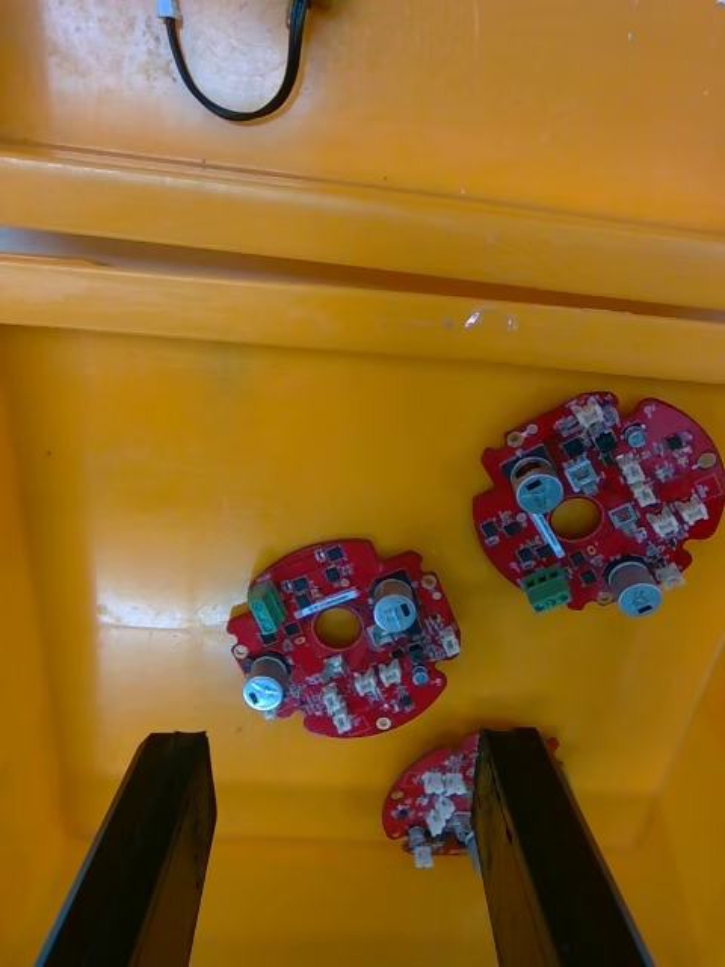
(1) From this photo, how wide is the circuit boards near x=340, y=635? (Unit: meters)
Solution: around 0.092 meters
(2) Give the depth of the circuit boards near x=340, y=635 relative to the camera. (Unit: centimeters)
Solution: around 25.2 centimeters
